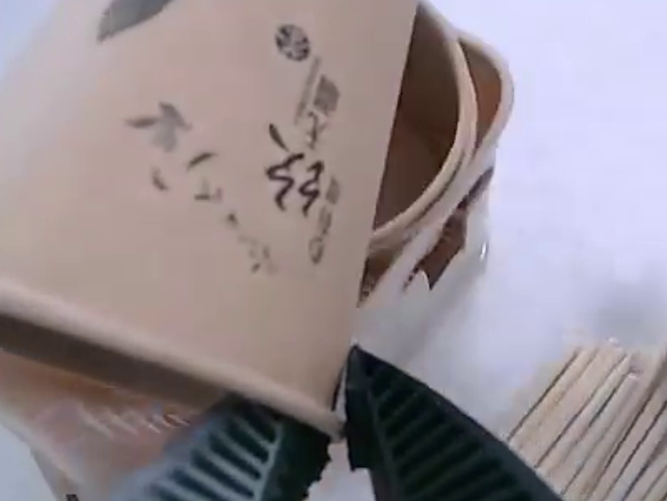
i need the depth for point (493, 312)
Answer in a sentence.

The depth of point (493, 312) is 0.322 m.

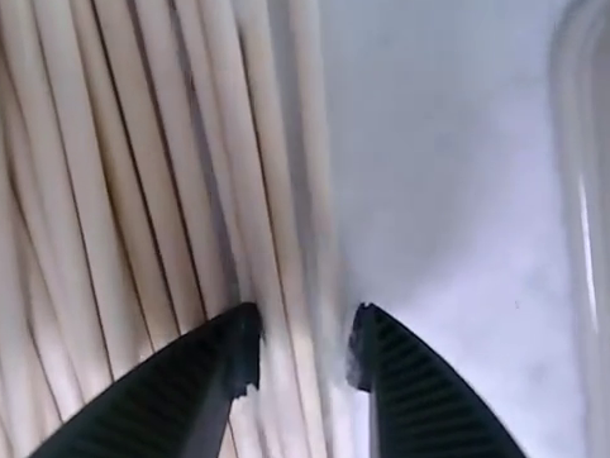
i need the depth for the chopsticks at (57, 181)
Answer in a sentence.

The depth of the chopsticks at (57, 181) is 0.112 m.

